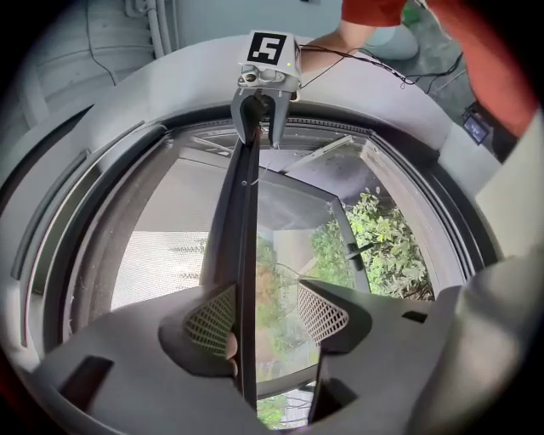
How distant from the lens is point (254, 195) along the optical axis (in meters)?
0.151

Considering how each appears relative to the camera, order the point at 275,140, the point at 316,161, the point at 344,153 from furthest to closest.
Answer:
1. the point at 316,161
2. the point at 344,153
3. the point at 275,140

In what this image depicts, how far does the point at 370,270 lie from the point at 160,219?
2.729 feet

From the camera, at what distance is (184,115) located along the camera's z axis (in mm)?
335

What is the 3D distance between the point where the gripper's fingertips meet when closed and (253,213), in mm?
71

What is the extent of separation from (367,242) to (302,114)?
2.063 ft

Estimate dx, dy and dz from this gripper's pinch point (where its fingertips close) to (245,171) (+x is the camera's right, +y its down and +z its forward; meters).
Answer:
(-0.043, -0.117, 0.062)

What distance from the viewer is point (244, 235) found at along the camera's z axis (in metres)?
0.130

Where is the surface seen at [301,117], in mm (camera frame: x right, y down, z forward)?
(100, -320, 348)

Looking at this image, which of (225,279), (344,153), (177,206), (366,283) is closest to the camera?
(225,279)

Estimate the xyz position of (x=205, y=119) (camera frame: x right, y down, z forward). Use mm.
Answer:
(-219, -331, 346)

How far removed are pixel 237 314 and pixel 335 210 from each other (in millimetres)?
655

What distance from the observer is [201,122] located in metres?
0.337

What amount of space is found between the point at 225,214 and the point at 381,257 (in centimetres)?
65.6

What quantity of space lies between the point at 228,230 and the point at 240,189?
54 mm

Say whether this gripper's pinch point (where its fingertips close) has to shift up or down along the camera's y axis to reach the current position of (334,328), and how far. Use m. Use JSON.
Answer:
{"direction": "down", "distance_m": 0.021}

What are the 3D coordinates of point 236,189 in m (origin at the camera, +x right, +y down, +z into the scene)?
(-0.042, -0.035, 0.155)

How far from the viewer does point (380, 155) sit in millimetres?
349

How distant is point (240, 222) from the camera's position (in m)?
0.139

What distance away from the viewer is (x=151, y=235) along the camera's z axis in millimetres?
242

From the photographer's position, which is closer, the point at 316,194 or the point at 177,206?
the point at 177,206

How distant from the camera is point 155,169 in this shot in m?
0.291

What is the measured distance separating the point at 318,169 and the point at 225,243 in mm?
628

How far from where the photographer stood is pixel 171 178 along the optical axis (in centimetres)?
34.8

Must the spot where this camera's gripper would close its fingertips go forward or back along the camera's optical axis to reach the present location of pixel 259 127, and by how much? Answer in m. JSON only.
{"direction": "forward", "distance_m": 0.130}

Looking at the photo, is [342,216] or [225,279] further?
[342,216]

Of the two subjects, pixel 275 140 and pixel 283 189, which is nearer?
pixel 275 140
